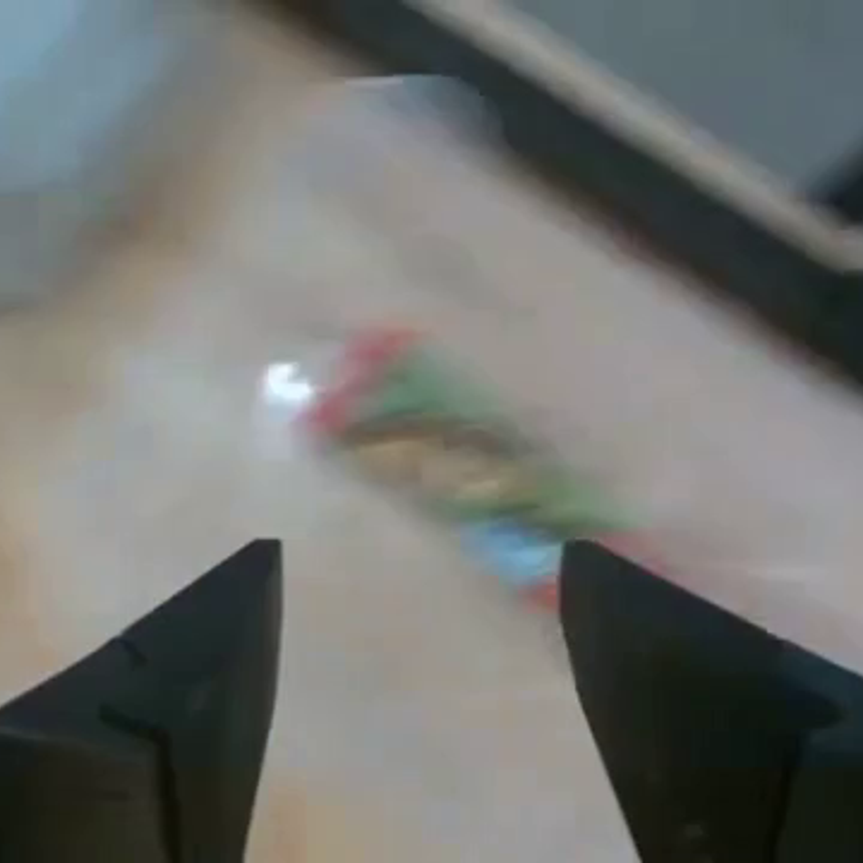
How far away along the pointing direction is the reddish bar located at (454, 468) from the gripper fingertips in centimeters? No need to be exact.
=> 14
Left or right: where is the reddish bar located at (454, 468) relative to the jaws?
=> right
